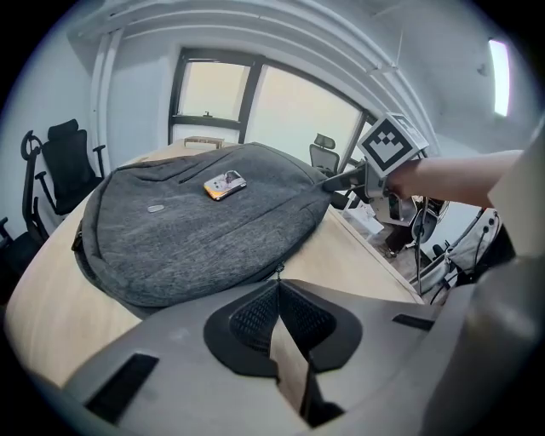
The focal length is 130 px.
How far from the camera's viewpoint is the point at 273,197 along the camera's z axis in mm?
215

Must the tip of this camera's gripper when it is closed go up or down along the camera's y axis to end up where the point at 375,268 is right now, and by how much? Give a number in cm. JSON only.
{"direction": "down", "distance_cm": 4.8}

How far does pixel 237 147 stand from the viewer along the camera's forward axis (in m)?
0.296

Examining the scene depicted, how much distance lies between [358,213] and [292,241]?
1368mm

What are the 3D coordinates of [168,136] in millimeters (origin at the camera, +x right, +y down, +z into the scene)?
(-1248, -961, 1105)

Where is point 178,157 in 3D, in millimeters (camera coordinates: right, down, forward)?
(-222, -140, 242)

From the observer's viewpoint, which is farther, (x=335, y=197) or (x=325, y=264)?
(x=335, y=197)

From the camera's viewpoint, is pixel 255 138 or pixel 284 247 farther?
pixel 255 138

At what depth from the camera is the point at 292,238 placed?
160mm

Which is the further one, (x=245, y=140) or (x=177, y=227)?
(x=245, y=140)

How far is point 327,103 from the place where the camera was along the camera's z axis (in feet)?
4.261

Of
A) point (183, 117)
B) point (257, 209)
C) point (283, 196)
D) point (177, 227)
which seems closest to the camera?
point (177, 227)

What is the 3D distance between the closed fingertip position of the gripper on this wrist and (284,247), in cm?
4.3

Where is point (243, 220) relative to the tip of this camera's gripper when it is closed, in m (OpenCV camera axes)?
(-0.047, -0.051, 0.053)

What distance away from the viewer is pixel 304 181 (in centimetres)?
26.1

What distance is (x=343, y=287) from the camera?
0.162 meters

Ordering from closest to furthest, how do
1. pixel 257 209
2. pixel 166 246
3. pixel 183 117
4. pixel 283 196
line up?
pixel 166 246, pixel 257 209, pixel 283 196, pixel 183 117

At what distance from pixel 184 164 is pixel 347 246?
38.9 centimetres

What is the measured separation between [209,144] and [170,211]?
2.150ft

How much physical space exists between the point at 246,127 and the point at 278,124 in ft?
1.310

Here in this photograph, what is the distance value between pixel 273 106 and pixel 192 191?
1.682m

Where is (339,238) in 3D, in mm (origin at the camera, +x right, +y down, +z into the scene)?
(139, 43, 257)

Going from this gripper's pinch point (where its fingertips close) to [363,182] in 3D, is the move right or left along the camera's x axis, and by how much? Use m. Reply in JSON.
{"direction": "right", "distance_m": 0.140}

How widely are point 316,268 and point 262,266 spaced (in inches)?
3.82

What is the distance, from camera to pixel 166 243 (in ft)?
0.329

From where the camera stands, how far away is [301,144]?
1623mm

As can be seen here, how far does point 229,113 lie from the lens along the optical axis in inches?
47.93
